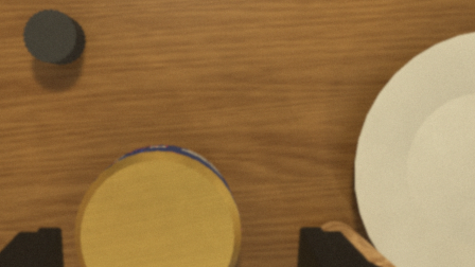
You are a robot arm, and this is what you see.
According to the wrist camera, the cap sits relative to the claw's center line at 0.048 metres up.
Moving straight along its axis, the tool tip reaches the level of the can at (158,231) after 0.090 metres.
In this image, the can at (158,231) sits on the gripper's left.
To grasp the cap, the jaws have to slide left.
